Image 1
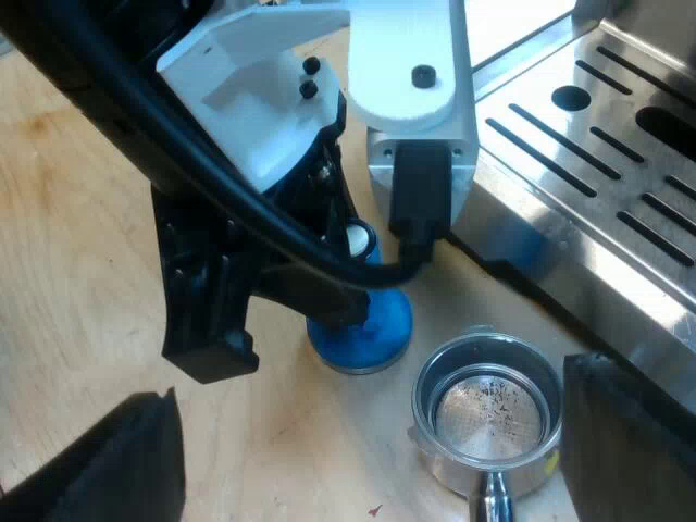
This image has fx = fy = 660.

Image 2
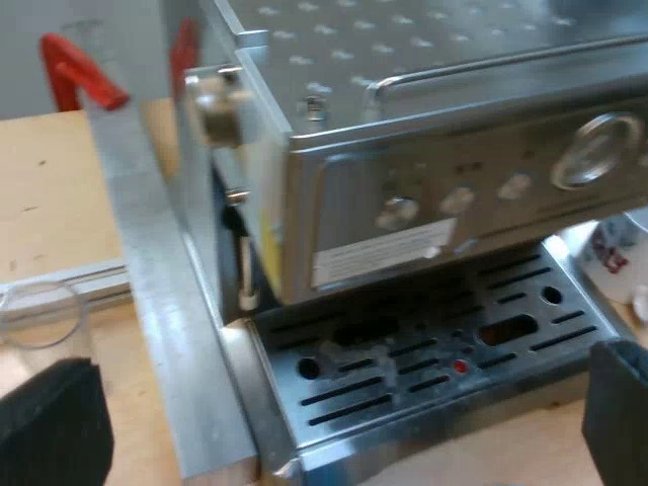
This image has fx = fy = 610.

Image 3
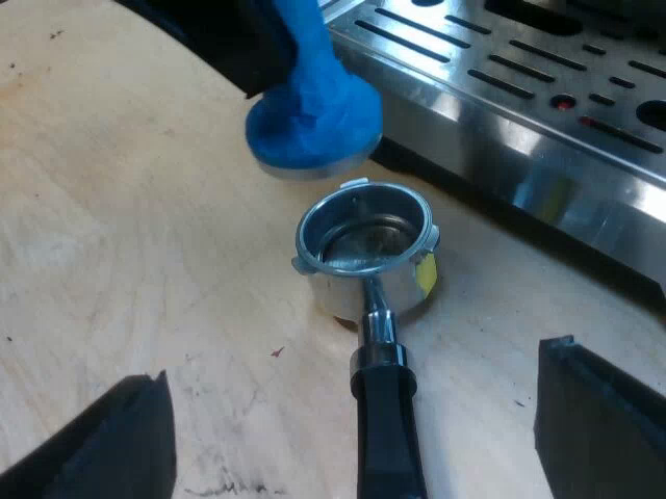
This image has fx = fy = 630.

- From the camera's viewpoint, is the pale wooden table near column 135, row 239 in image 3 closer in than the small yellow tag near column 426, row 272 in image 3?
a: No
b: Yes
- a
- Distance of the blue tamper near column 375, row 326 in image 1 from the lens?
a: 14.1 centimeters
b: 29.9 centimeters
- b
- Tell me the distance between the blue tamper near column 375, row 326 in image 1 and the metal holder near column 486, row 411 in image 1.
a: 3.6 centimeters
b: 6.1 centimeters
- b
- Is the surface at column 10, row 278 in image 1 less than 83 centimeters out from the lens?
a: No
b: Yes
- b
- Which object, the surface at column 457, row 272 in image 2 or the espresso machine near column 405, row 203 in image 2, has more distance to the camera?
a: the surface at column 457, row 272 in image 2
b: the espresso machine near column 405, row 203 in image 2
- a
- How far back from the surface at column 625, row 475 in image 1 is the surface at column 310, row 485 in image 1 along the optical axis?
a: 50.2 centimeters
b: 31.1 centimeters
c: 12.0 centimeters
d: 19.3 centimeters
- d
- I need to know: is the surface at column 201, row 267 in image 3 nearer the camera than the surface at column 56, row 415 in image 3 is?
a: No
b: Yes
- a
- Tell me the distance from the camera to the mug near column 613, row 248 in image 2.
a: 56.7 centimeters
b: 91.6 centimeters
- a
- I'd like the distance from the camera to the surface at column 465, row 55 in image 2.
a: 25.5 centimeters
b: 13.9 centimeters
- a
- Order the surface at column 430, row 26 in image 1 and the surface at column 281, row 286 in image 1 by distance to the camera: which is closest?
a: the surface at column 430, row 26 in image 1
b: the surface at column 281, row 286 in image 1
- a
